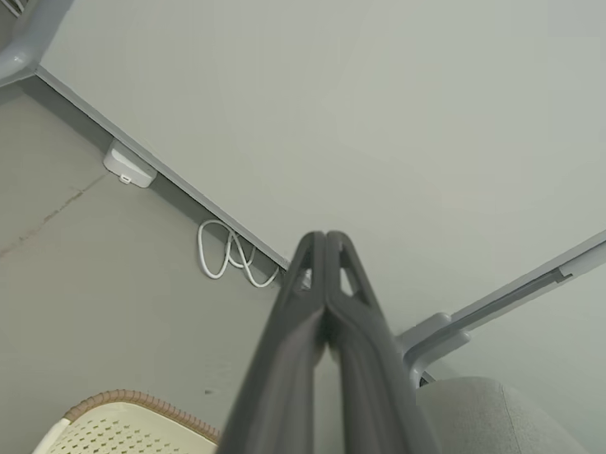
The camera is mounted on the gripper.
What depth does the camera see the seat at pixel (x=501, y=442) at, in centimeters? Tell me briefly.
From the lens, the seat at pixel (x=501, y=442) is about 55.7 centimeters away.
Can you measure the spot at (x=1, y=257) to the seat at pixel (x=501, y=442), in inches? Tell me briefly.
Between the spot at (x=1, y=257) and the seat at pixel (x=501, y=442), the distance is 29.0 inches.
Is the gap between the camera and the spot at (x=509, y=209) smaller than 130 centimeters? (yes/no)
yes
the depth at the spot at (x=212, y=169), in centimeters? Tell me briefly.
From where the picture was taken, the spot at (x=212, y=169) is about 77.3 centimeters away.
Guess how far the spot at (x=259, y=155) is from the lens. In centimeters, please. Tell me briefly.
From the viewpoint of this photo, the spot at (x=259, y=155) is 74.5 centimeters away.
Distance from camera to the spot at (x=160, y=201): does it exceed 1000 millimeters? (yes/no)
no
